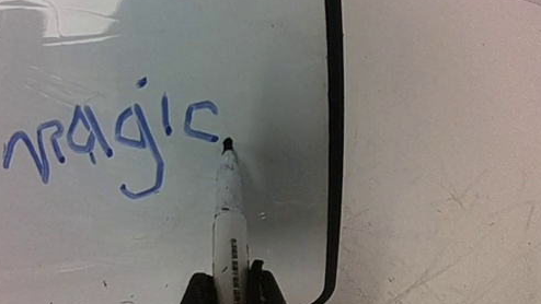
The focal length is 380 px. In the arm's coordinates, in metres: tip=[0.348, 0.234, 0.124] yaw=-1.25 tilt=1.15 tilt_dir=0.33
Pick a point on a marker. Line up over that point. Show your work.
Marker: pixel (228, 219)
Where the gripper would land: (237, 289)
Gap right in the image ~ -0.002 m
Gap up in the image ~ 0.020 m
Image right, in the arm's axes = (cos(yaw), sin(yaw)) = (cos(-1.25), sin(-1.25)) = (0.315, -0.949)
Image up, in the arm's axes = (-sin(yaw), cos(yaw)) = (0.949, 0.315)
Move = gap right * image right + gap up * image up = -0.002 * (0.315, -0.949) + 0.020 * (0.949, 0.315) = (0.018, 0.008) m
Target = tip + move = (0.348, 0.234) + (0.018, 0.008) = (0.366, 0.242) m
Distance to move = sqrt(0.018**2 + 0.008**2) = 0.01970 m
Already lined up (within 0.02 m)? 0.01970 < 0.02, so yes
